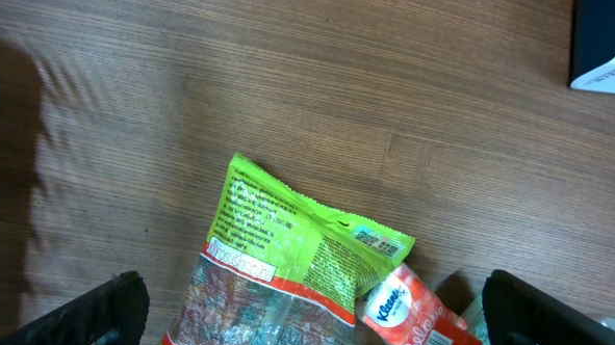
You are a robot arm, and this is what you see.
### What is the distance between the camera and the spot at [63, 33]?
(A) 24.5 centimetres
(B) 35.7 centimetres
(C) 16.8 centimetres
A

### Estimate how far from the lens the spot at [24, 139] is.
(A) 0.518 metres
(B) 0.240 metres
B

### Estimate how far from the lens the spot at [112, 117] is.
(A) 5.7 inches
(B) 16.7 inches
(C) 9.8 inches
C

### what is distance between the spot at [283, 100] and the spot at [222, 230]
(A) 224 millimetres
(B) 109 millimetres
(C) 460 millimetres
B

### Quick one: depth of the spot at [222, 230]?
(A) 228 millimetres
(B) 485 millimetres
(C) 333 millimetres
A

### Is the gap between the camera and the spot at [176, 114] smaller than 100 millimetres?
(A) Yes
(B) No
B

